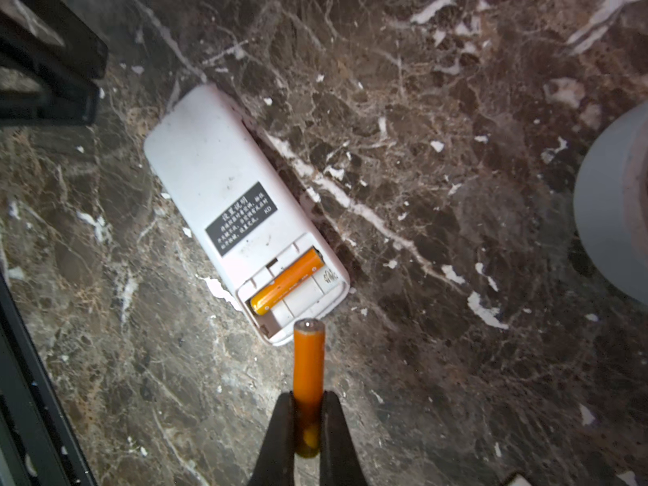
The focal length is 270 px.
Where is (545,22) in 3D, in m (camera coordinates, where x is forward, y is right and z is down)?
(0.141, 0.104, -0.097)

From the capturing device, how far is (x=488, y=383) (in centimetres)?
13.5

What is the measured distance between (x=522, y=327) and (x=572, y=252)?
1.53 inches

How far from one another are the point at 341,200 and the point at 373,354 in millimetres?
78

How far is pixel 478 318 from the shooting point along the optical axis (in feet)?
0.45

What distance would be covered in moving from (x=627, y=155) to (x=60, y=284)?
0.990 ft

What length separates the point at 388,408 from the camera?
0.457 feet

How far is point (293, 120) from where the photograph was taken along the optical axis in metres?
0.15

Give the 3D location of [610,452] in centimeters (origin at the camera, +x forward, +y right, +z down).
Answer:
(12.7, 12.6, 8.7)

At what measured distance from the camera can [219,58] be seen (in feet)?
0.53

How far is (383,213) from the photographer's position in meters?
0.14

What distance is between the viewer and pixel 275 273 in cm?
13.4

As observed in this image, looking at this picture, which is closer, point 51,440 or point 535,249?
point 535,249

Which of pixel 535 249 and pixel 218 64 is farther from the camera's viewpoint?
pixel 218 64

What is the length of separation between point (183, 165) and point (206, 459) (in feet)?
0.52

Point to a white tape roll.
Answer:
(634, 201)

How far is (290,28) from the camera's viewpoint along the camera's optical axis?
0.16 m
